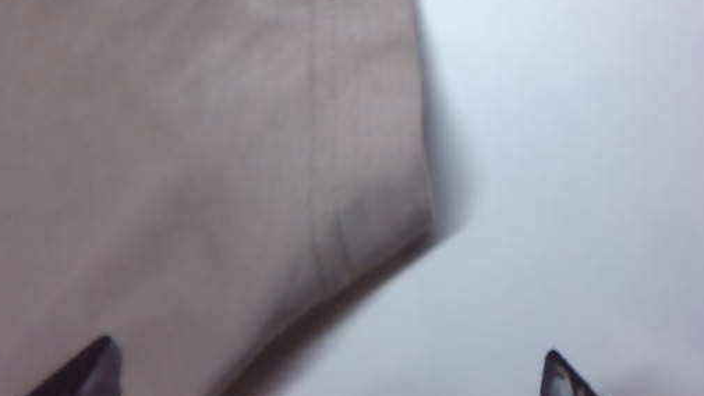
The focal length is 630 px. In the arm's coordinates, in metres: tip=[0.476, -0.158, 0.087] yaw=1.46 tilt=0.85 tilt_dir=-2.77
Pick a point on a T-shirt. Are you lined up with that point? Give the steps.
T-shirt: pixel (142, 87)
Going straight down, the gripper lands at: (442, 322)
Error right in the picture ≈ -0.089 m
Error up in the picture ≈ 0.057 m
Picture right, in the arm's axes = (cos(yaw), sin(yaw)) = (cos(1.46), sin(1.46)) = (0.111, 0.994)
Picture up, in the arm's axes = (-sin(yaw), cos(yaw)) = (-0.994, 0.111)
Move = error right × picture right + error up × picture up = -0.089 × (0.111, 0.994) + 0.057 × (-0.994, 0.111) = (-0.067, -0.082) m
New position = tip + move = (0.476, -0.158) + (-0.067, -0.082) = (0.409, -0.240) m
Distance to move = √((-0.067)² + (-0.082)²) = 0.106 m
Lined up (within 0.02 m)? 0.106 ≥ 0.02, so no
